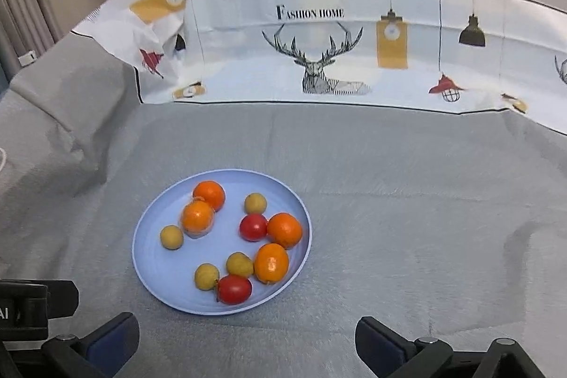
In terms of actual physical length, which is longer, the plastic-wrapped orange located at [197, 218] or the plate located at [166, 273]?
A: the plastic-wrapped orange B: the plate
B
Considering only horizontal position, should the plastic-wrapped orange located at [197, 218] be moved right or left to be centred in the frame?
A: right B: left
A
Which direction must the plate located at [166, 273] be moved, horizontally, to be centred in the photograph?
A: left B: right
B
